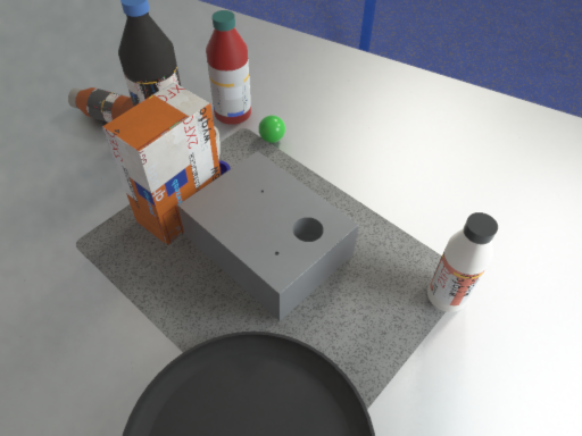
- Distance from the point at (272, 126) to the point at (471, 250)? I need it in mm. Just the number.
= 342
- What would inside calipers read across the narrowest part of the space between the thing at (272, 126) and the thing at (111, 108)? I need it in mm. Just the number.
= 192
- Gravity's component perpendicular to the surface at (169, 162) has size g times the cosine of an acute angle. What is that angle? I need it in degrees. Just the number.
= 90
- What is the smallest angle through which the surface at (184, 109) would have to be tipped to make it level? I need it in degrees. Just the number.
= 0
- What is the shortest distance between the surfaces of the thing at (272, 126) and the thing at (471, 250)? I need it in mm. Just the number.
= 294
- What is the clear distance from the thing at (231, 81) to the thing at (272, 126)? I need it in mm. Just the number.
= 39
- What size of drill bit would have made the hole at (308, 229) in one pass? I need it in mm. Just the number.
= 35
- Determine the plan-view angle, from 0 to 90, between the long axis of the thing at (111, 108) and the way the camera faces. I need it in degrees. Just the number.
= 70
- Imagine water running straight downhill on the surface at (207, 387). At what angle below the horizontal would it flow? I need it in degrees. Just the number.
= 0
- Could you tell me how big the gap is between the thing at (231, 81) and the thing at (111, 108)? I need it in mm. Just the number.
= 114
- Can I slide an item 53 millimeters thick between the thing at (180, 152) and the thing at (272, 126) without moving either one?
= yes
